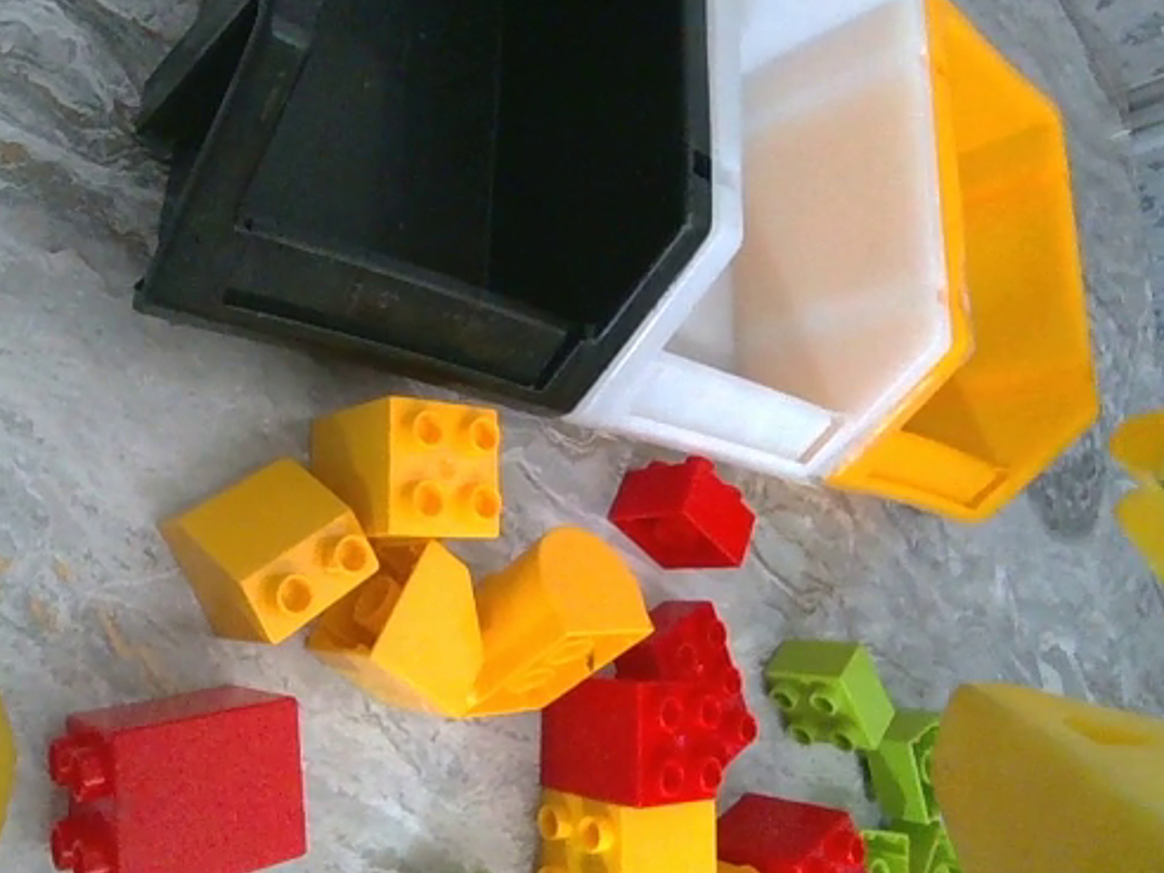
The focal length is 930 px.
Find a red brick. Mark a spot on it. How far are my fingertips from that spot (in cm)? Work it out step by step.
Where the fingertips would meet: at (471, 736), depth ≈ 9.3 cm
Red brick: at (176, 789), depth ≈ 17.5 cm
Ahead = object depth − fingertip depth = 17.5 − 9.3 = 8.2 cm
Right of the fingertips ≈ -5.5 cm
Down from the fingertips ≈ 4.1 cm
Distance = √(ahead² + right² + down²) = √(8.2² + (-5.5)² + 4.1²) = 10.7 cm
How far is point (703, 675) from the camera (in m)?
0.287
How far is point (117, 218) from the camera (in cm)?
21.9
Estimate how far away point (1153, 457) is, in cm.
31.1
